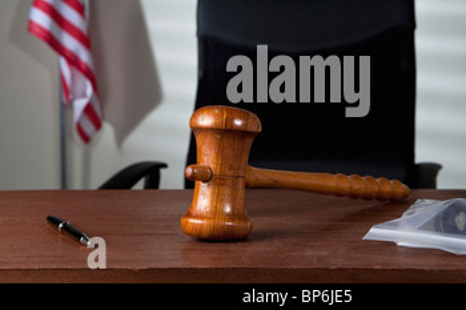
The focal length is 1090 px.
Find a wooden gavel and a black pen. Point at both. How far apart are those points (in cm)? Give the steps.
Wooden gavel: at (237, 176), depth ≈ 122.9 cm
Black pen: at (68, 229), depth ≈ 124.2 cm
Gap across the image ≈ 20.4 cm
Depth gap = 124.2 - 122.9 = 1.3 cm
Distance = sqrt(gap across the image^2 + depth gap^2) = sqrt(20.4^2 + 1.3^2) = 20.4 cm
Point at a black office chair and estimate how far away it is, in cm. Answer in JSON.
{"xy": [322, 29], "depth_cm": 214.0}
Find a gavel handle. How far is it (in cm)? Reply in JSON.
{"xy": [328, 184], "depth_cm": 132.1}
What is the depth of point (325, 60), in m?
2.127
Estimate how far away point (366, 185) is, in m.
1.378
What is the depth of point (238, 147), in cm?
122.8
